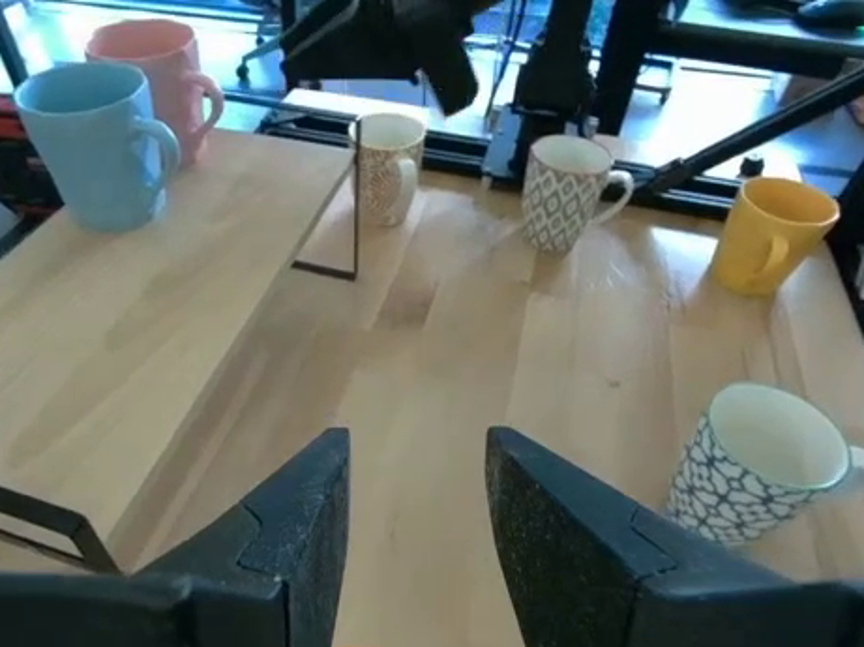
Aim at the blue mug located at (74,137) image vertical direction: Up
left/right shift for the blue mug located at (74,137): 20 cm left
sideways offset of the blue-patterned cream mug located at (793,466) from fingertips: 28 cm right
the blue-patterned cream mug located at (793,466) forward offset from fingertips along the gripper's axis: 25 cm
